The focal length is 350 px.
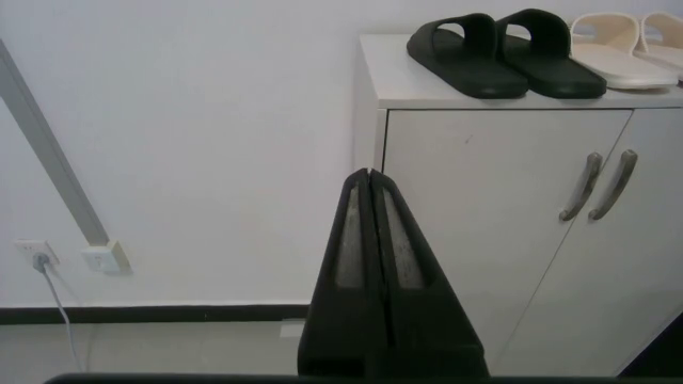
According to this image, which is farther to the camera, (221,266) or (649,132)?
(221,266)

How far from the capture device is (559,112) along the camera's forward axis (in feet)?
1.051

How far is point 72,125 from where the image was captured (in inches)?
23.49

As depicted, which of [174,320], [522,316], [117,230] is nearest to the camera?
[522,316]

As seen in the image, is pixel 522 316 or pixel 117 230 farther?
pixel 117 230

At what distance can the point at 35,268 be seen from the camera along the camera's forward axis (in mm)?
777

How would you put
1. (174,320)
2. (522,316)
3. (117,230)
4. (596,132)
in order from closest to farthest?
(596,132) < (522,316) < (117,230) < (174,320)

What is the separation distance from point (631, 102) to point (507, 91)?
0.128 metres

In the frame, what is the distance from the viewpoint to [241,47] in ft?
1.764

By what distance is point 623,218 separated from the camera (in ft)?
1.341

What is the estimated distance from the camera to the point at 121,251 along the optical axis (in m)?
0.767

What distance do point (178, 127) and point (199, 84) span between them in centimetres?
9.1

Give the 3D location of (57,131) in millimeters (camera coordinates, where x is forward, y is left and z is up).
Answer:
(604, 493, 113)

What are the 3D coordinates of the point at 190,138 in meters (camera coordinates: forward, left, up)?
(0.619, 0.264, 0.103)

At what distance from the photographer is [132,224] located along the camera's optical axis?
2.392 feet

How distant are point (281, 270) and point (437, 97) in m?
0.627

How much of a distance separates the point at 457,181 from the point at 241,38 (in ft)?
1.290

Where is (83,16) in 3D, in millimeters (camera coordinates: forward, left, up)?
(503, 372, 263)

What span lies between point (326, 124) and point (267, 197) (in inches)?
7.83

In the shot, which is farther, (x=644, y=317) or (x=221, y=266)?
(x=221, y=266)

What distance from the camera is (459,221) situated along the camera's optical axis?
1.293 ft

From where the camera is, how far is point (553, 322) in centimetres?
54.2

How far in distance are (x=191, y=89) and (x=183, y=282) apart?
49.2cm
